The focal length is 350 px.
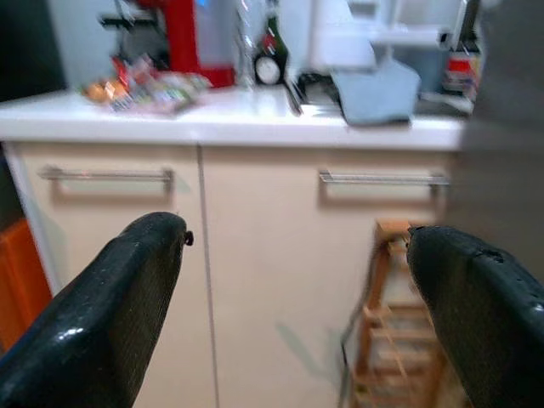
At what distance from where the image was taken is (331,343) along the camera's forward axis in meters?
0.685

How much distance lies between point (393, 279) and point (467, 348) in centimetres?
55.2

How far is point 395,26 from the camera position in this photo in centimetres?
71.9

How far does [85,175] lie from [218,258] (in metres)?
0.252

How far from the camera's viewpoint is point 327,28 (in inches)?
29.18

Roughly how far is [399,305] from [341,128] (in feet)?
1.110

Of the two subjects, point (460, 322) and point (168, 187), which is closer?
point (460, 322)

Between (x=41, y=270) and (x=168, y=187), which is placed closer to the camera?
(x=168, y=187)

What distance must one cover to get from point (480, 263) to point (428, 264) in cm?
2.1

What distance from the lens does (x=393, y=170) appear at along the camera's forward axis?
20.42 inches

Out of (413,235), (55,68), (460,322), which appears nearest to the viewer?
(460,322)

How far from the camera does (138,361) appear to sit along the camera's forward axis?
72 millimetres

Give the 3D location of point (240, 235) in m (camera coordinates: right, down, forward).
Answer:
(-0.051, 0.060, 0.582)

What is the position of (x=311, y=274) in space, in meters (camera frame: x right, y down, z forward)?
(0.072, 0.134, 0.608)

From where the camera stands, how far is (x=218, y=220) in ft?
1.877

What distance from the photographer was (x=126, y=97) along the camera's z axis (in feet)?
1.750

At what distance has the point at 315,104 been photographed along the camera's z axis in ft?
1.805

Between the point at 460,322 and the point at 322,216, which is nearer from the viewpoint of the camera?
the point at 460,322

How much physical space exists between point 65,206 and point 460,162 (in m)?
0.602

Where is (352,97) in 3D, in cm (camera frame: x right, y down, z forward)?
(11.2, -14.0, 47.1)

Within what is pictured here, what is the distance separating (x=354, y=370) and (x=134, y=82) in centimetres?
66.7

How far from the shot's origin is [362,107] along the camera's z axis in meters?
0.465

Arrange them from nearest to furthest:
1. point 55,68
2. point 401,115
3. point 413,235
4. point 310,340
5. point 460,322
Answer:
point 460,322
point 413,235
point 401,115
point 310,340
point 55,68
